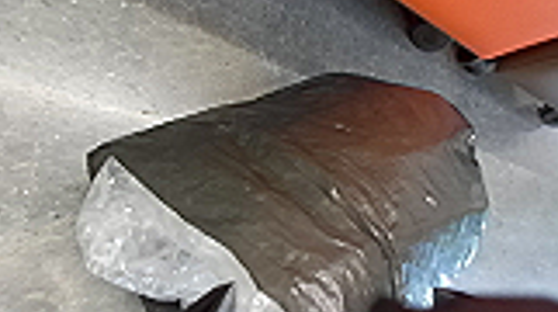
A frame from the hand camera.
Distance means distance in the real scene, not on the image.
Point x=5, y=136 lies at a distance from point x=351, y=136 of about 308 millimeters.
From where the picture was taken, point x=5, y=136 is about 287 millimeters away.
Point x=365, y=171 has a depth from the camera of 173 millimeters.
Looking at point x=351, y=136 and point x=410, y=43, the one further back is point x=410, y=43.
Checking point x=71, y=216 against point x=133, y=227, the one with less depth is point x=133, y=227.
